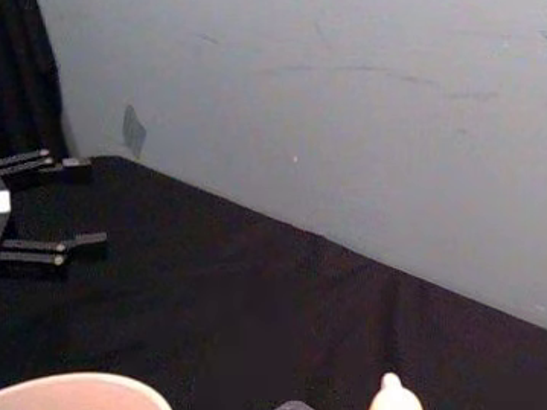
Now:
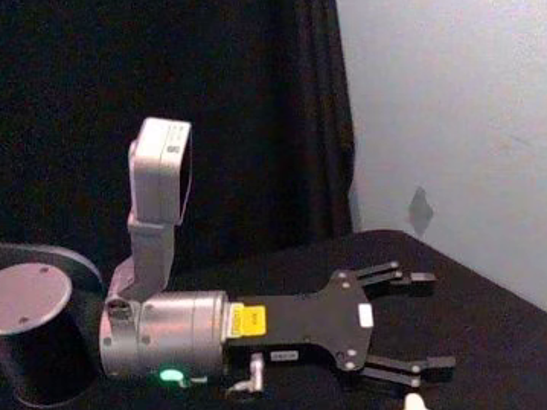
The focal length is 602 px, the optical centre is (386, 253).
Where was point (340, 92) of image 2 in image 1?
[30, 5]
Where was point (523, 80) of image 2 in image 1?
out of view
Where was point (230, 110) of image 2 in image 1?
out of view
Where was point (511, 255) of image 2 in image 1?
[221, 161]
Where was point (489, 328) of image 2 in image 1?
[198, 231]
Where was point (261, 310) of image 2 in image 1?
out of view
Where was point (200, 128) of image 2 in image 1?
out of view
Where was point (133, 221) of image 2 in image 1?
out of view
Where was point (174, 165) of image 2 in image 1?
out of view
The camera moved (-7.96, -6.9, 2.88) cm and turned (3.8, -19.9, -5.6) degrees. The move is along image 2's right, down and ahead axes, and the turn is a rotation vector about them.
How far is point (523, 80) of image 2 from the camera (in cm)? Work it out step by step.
In image 1: out of view, so can't triangulate
Estimated depth: about 62.3 cm
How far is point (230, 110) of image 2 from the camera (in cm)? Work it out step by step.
In image 1: out of view, so can't triangulate
Estimated depth: about 95.4 cm
